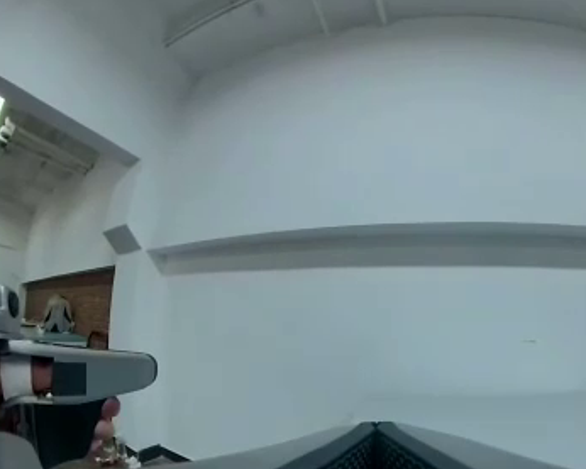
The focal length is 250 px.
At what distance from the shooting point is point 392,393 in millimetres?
816

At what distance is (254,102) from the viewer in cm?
168.1

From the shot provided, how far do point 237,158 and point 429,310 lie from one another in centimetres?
130.2

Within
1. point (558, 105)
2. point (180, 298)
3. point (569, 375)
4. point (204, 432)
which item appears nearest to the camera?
point (569, 375)

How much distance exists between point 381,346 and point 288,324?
457mm

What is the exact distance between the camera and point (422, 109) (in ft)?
3.494

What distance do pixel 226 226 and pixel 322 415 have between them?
41.16 inches

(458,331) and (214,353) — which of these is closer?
(458,331)

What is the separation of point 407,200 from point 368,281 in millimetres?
375

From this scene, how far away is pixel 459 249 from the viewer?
2.893ft

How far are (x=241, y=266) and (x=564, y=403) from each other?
1609mm

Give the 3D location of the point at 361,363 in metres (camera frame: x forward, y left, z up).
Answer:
(0.934, -0.261, -0.526)

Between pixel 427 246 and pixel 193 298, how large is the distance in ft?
4.428

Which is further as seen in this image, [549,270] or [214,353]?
[214,353]

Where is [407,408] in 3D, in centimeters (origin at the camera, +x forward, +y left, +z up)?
(61.8, -33.2, -54.5)

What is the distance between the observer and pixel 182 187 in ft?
5.813

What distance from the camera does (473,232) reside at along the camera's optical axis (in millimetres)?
850

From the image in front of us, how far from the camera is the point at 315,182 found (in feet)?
3.945

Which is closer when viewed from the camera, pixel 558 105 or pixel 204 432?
pixel 558 105

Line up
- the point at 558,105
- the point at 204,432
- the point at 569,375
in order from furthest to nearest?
the point at 204,432 → the point at 558,105 → the point at 569,375

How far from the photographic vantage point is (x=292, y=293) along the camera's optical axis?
1.214 meters

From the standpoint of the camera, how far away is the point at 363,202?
104.3 cm

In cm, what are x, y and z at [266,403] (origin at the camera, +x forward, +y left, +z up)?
(110.7, 17.7, -80.1)
